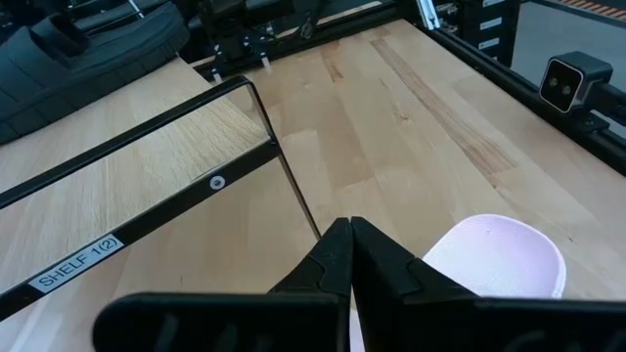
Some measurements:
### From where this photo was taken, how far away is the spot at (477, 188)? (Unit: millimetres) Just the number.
301

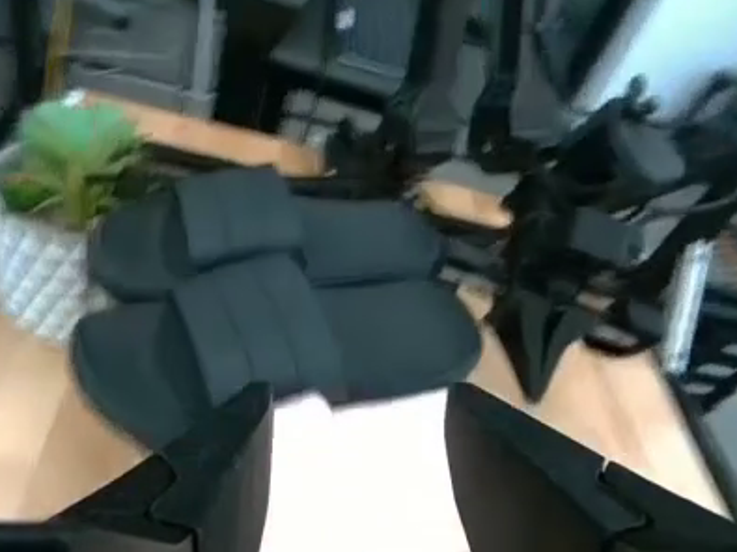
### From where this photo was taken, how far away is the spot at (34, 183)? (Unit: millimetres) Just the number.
408

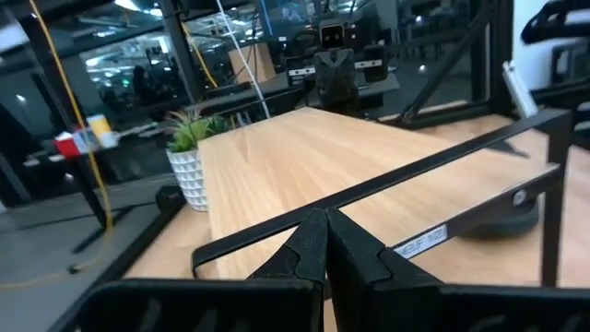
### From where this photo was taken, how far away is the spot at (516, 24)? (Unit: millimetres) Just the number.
657

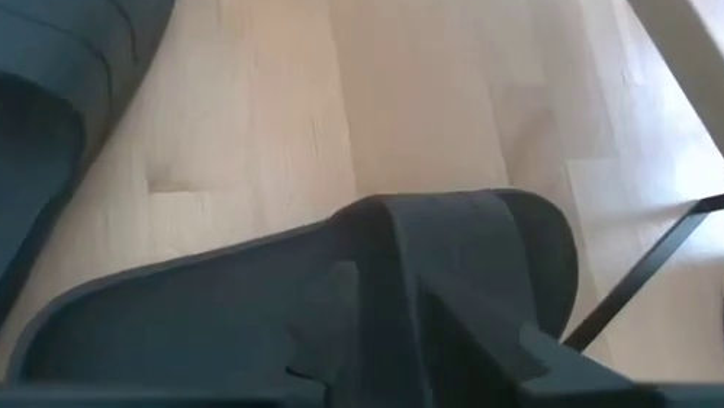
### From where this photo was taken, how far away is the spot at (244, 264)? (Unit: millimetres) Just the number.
188

